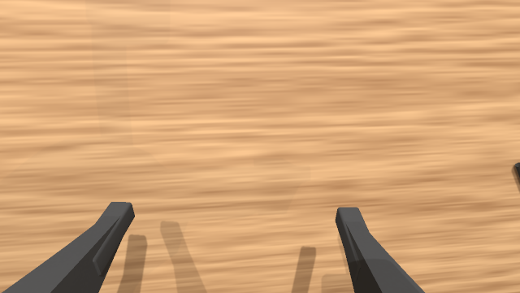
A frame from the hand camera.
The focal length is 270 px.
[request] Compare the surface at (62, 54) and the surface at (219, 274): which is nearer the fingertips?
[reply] the surface at (219, 274)
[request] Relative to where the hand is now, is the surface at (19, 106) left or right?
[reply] left
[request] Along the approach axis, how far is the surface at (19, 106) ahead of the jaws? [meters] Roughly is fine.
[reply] about 0.03 m
